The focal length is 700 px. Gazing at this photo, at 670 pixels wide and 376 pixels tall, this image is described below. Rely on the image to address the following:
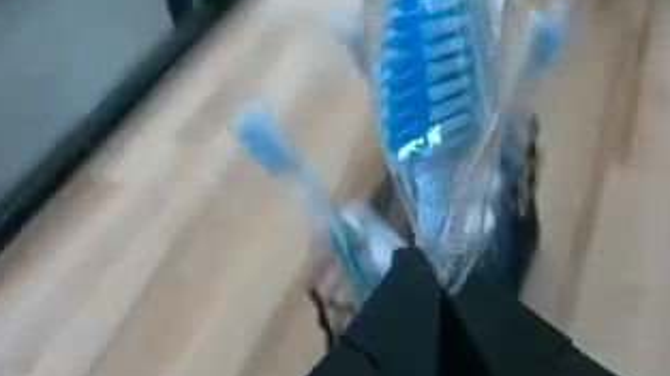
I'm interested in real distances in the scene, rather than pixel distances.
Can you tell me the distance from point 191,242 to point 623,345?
319mm

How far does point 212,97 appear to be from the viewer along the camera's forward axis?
67.9 centimetres

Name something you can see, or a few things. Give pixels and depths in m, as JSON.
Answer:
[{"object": "wrapped toothbrush", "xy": [433, 92], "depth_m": 0.109}]

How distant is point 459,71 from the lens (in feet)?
0.36

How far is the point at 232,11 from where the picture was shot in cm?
79.2

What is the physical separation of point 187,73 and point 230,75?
4.7cm

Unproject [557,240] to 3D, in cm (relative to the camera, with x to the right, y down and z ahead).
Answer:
(16.2, 3.8, 49.8)

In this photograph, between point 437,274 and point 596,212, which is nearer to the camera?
point 437,274

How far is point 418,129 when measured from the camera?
0.356 feet

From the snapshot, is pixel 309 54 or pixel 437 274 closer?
pixel 437 274

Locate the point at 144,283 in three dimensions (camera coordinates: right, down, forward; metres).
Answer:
(-0.141, 0.070, 0.526)

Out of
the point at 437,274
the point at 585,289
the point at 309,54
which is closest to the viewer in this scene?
the point at 437,274

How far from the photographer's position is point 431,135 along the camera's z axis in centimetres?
10.9

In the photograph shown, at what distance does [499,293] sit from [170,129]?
0.59 m

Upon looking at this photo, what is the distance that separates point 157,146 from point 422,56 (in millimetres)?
550

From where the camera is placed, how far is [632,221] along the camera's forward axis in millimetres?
502

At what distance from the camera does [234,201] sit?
570mm

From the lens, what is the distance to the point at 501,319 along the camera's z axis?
8.1cm
